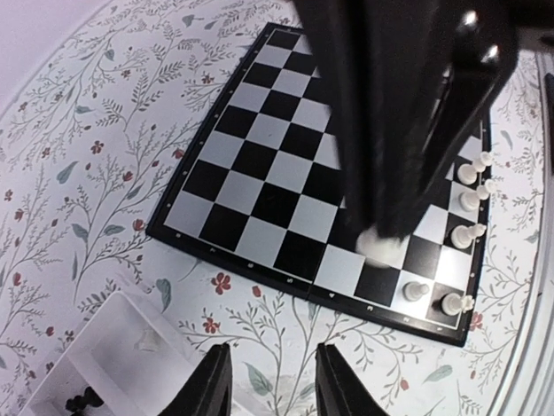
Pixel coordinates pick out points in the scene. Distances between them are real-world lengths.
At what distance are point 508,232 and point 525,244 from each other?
2.7 centimetres

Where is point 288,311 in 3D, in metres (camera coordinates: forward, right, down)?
(0.228, 0.009, 0.081)

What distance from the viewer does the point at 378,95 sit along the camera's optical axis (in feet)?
0.21

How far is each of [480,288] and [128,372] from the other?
31.8cm

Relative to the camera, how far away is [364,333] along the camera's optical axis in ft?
0.72

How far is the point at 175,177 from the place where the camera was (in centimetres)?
25.0

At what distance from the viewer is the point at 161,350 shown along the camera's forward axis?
0.699 ft

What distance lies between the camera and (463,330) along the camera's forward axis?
0.20 metres

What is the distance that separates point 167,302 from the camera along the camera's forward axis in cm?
23.1

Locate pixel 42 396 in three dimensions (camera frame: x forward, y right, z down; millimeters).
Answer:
(180, -213, 172)

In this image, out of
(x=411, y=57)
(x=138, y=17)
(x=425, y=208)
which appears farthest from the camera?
(x=138, y=17)

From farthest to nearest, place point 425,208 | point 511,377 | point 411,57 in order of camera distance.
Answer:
point 511,377, point 425,208, point 411,57

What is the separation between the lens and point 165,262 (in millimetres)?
242

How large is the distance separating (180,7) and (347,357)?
0.48 metres

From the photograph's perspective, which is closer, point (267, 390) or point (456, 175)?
point (267, 390)

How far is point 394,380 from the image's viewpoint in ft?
0.68

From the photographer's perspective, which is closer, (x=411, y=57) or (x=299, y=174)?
(x=411, y=57)

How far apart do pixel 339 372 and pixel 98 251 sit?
0.25 meters

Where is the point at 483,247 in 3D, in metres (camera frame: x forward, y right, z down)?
(0.226, 0.184, 0.036)

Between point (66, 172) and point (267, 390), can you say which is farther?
point (66, 172)

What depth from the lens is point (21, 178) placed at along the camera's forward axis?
273 mm

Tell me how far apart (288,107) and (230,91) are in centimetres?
6.1

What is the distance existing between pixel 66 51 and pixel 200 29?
9.03 inches
